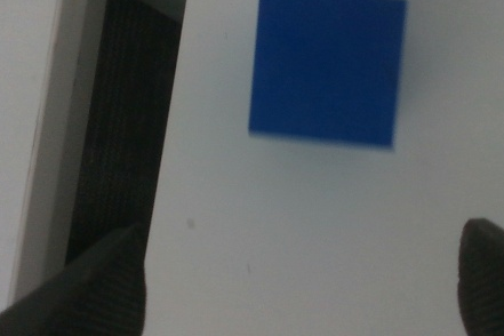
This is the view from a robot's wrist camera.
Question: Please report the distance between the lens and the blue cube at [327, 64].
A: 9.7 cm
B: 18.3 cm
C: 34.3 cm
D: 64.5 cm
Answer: B

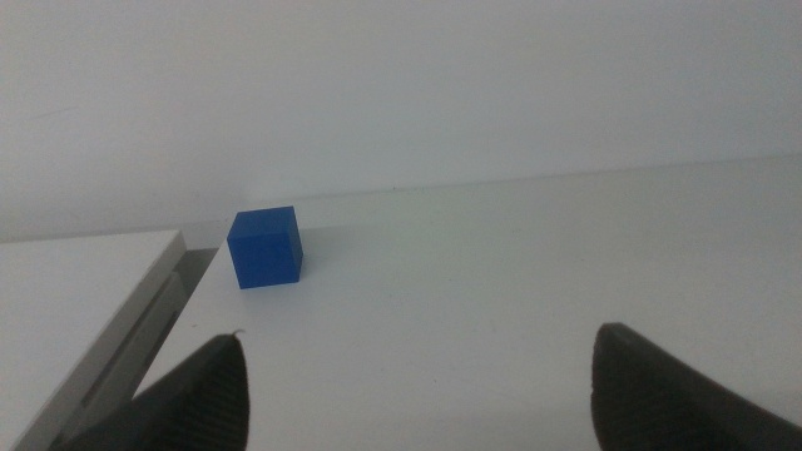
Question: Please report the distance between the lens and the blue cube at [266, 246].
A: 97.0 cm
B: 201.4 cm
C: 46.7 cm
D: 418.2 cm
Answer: C

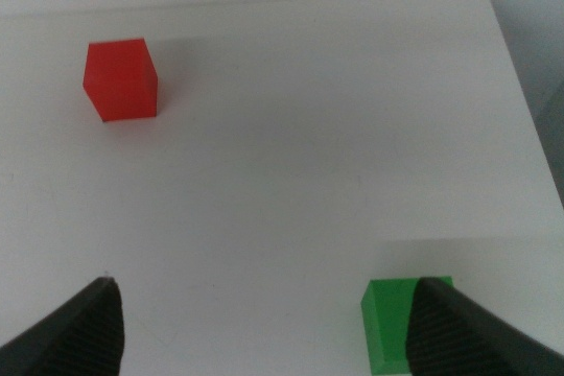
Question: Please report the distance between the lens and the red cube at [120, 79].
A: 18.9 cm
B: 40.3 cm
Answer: B

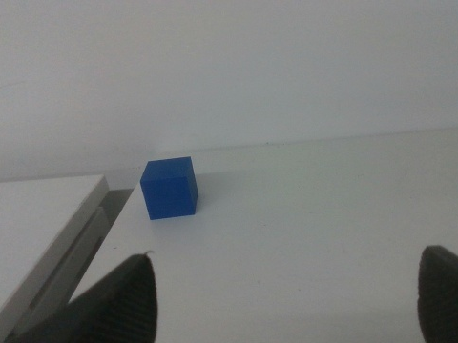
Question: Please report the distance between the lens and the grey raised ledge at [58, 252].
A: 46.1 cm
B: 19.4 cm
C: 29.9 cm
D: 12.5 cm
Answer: A

